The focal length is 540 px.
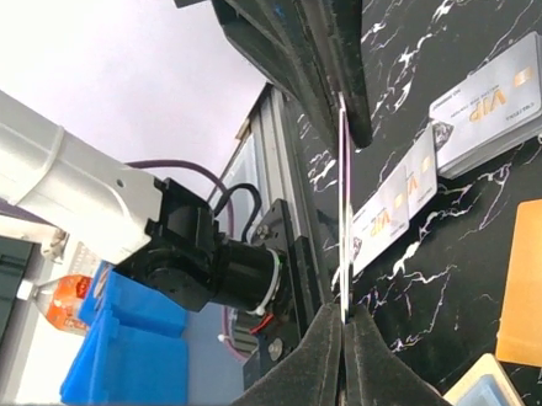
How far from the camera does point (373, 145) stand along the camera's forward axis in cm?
44.2

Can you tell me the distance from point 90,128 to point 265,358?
432mm

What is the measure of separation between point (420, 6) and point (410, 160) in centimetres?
16.4

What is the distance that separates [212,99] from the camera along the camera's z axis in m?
0.75

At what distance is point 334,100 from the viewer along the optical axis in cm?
18.0

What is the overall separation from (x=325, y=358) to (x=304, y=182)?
1.494ft

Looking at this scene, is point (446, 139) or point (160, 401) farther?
point (160, 401)

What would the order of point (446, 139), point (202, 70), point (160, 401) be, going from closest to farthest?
point (446, 139) → point (160, 401) → point (202, 70)

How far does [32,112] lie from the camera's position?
400 mm

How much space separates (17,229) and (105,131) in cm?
80.2

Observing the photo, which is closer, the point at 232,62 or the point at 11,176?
the point at 11,176

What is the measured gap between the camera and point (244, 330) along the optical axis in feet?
1.74

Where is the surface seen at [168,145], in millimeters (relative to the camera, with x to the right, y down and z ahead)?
(-141, -79, 792)

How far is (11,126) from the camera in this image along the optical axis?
1.249ft

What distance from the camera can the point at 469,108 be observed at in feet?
1.03

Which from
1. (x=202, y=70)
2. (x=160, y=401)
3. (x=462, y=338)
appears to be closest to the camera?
(x=462, y=338)

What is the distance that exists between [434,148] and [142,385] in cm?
47.0

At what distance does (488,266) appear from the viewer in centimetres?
28.1

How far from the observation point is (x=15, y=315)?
2.50 m

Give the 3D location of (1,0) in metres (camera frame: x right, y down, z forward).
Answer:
(-0.290, -0.220, 0.650)

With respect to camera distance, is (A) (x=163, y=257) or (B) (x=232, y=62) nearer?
(A) (x=163, y=257)

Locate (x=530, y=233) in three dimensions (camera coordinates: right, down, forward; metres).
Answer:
(0.135, 0.015, 0.261)

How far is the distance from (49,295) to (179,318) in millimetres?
329
